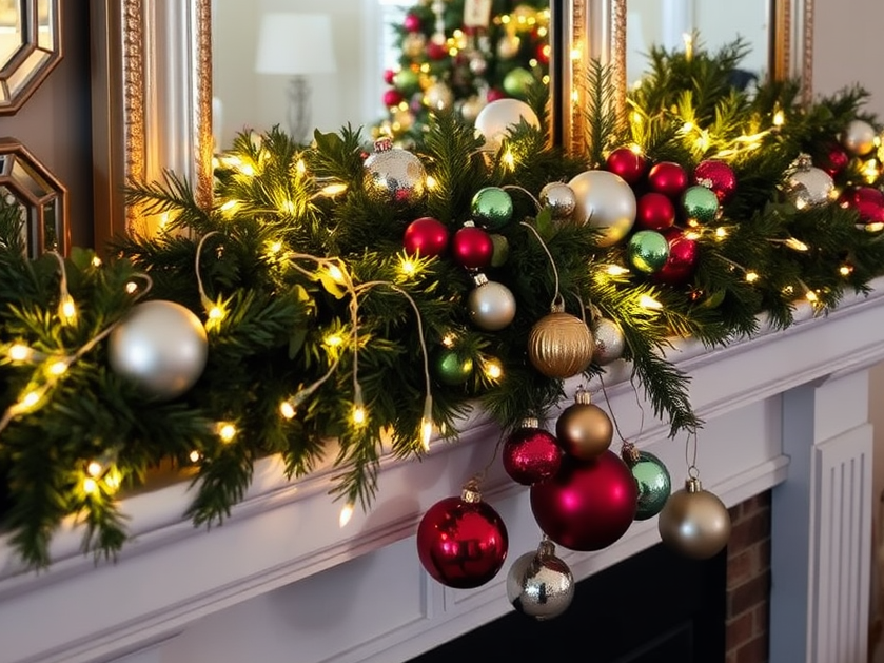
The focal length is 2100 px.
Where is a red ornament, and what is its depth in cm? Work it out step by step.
Position in the image: (587, 502)
Opposite edges: (539, 524), (635, 480)
Span in pixels = √((635 - 539)² + (524 - 480)²) = 106 px
Real span ≈ 9.2 cm
Distance = focal length · real span / span in pixels = 2100 · 9.2 / 106 = 182.3 cm
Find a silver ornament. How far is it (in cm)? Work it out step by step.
Position in the image: (159, 348)
Opposite edges: (115, 329), (204, 367)
Span in pixels = √((204 - 115)² + (367 - 329)²) = 97 px
Real span ≈ 7.4 cm
Distance = focal length · real span / span in pixels = 2100 · 7.4 / 97 = 160.2 cm
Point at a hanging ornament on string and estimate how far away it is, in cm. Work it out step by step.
Position in the image: (463, 539)
Opposite edges: (459, 586), (466, 484)
Span in pixels = √((466 - 459)² + (586 - 484)²) = 102 px
Real span ≈ 8.8 cm
Distance = focal length · real span / span in pixels = 2100 · 8.8 / 102 = 181.2 cm
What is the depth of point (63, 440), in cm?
156.7
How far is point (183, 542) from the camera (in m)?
1.689
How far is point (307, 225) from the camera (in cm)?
186.3
